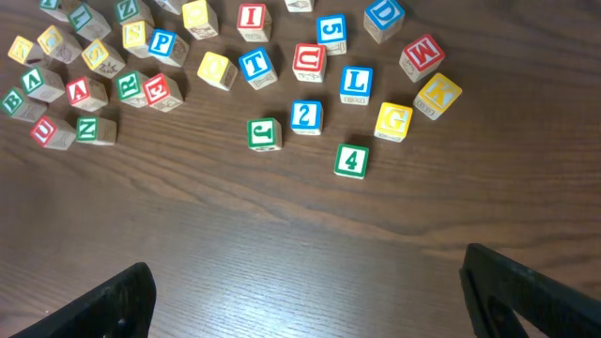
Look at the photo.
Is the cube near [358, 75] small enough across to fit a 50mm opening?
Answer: yes
